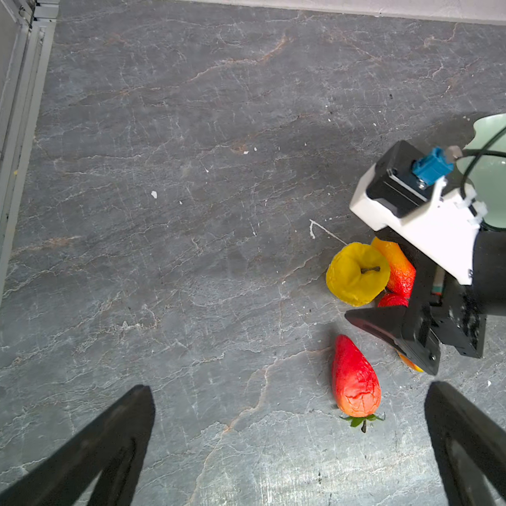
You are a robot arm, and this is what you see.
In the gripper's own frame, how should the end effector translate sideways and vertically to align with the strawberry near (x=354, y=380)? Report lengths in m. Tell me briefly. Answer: Move 0.063m right and 0.149m down.
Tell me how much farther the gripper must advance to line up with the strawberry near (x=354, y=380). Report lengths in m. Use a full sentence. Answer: In the gripper's forward direction, the gap from the tips to the strawberry near (x=354, y=380) measures 0.130m.
